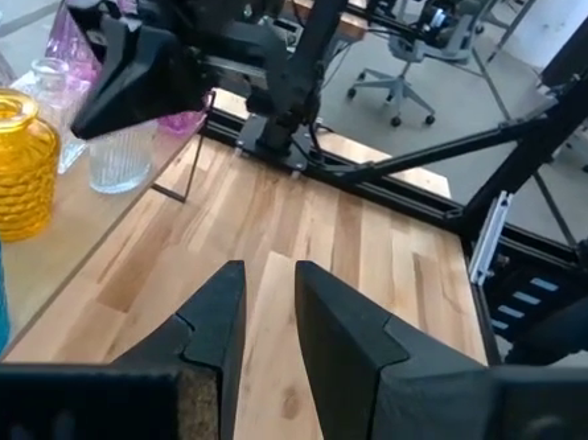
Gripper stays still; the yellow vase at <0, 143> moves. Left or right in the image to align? right
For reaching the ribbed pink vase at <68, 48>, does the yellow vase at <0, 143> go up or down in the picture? up
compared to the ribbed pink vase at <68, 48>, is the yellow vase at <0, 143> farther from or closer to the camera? closer
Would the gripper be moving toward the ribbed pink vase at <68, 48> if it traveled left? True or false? true
